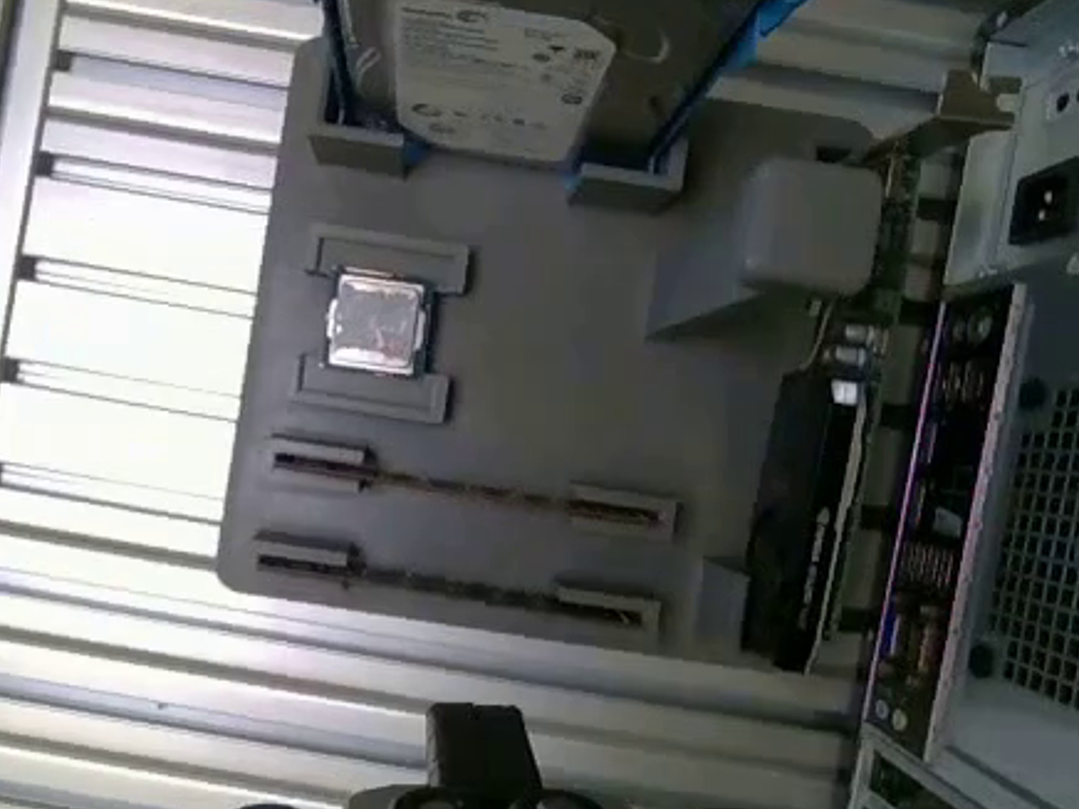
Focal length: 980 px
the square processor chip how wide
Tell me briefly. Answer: Best guess: 3.6 cm.
